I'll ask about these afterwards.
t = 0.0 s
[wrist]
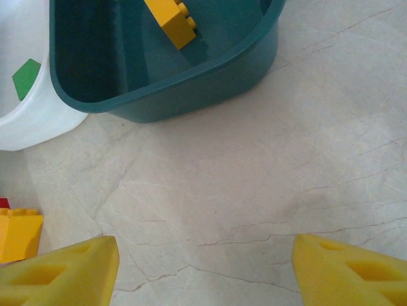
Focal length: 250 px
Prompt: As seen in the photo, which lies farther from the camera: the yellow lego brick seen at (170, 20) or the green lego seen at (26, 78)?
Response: the green lego

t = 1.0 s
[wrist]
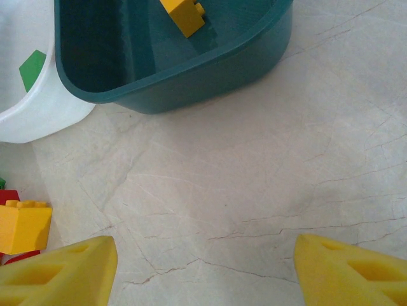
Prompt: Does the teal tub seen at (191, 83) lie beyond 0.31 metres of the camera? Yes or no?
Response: no

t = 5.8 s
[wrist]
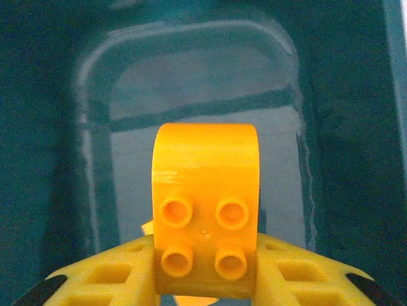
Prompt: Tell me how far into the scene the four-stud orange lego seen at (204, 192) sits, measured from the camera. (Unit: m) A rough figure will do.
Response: about 0.07 metres

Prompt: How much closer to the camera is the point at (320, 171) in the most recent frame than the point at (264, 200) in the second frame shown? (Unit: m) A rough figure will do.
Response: 0.03 metres

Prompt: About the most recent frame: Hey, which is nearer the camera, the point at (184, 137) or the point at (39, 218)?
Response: the point at (184, 137)

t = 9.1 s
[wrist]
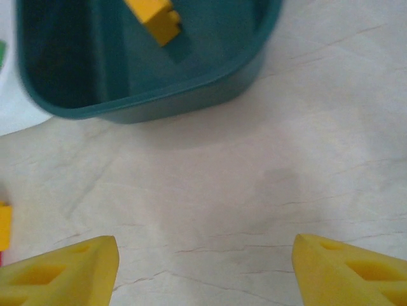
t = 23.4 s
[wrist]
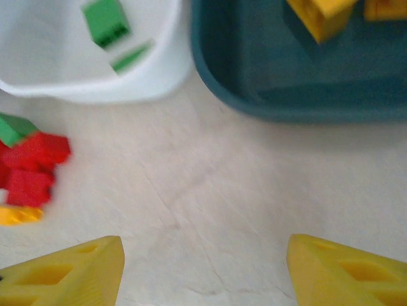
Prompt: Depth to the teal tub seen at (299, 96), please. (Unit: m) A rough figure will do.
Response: about 0.17 metres

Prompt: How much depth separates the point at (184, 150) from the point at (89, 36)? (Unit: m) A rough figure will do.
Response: about 0.04 metres

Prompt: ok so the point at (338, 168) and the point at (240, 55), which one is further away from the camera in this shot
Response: the point at (240, 55)

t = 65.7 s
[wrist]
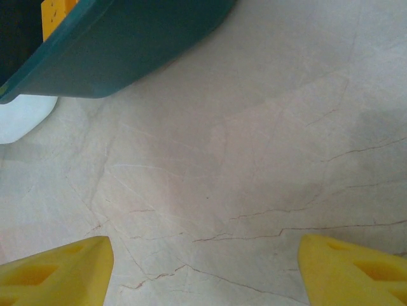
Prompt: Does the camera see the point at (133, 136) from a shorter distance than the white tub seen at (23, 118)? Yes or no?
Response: yes

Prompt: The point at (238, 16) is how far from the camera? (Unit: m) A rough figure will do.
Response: about 0.12 metres

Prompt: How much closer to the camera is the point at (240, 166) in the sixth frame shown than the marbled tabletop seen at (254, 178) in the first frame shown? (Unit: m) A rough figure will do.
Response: 0.06 metres

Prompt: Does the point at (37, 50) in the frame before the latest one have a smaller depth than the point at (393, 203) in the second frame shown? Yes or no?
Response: no

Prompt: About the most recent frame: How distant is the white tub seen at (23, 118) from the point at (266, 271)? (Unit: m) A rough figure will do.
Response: about 0.21 metres

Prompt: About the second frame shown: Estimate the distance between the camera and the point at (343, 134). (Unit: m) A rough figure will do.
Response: about 0.15 metres

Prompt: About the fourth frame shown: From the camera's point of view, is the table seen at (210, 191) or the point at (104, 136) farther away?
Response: the point at (104, 136)

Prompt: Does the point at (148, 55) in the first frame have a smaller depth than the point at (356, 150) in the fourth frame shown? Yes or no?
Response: no

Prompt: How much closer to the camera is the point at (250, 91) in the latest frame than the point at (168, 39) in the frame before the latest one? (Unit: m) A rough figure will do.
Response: 0.03 metres

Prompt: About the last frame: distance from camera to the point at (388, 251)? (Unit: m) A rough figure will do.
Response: about 0.09 metres

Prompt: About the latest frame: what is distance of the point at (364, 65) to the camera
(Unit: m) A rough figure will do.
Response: about 0.09 metres

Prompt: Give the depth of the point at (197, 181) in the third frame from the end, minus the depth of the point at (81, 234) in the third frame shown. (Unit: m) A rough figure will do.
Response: 0.03 metres

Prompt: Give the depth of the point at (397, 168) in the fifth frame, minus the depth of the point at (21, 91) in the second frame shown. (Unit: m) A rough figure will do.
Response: -0.13 metres

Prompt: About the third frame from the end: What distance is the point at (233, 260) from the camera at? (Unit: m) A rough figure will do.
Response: about 0.17 metres

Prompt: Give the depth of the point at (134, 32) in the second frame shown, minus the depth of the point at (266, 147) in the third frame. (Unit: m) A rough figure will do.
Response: 0.09 metres

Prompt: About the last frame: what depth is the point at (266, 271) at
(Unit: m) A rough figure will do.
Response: about 0.11 metres

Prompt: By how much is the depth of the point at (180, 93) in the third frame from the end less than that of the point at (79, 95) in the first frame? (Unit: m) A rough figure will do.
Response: 0.05 metres

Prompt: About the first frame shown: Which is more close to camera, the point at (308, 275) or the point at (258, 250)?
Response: the point at (308, 275)

